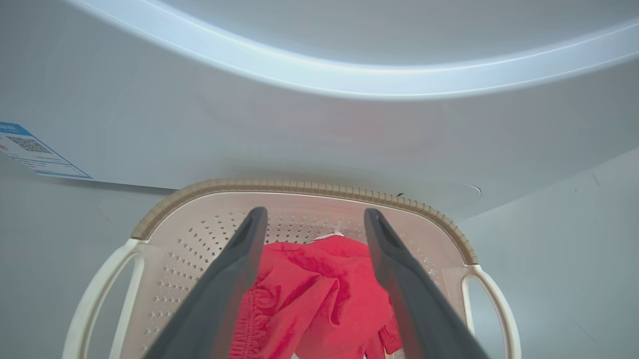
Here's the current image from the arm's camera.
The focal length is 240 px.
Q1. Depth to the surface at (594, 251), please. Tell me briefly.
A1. The distance between the lens and the surface at (594, 251) is 463 mm.

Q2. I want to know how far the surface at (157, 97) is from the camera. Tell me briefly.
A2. The depth of the surface at (157, 97) is 164 mm.

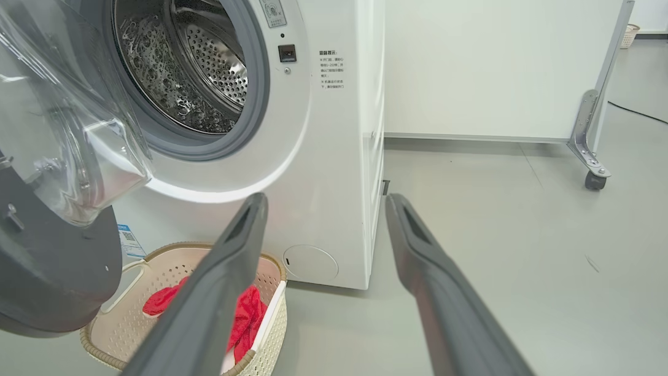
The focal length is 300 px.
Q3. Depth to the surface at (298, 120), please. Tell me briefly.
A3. The distance between the lens and the surface at (298, 120) is 432 mm.

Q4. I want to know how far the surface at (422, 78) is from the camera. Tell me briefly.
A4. The depth of the surface at (422, 78) is 935 mm.

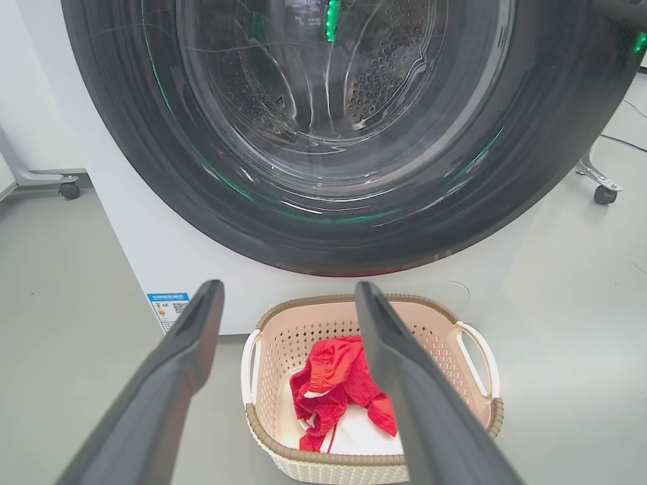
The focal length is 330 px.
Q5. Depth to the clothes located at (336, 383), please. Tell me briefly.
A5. The distance between the lens and the clothes located at (336, 383) is 380 mm.

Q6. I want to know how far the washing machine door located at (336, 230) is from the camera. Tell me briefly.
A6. The depth of the washing machine door located at (336, 230) is 404 mm.

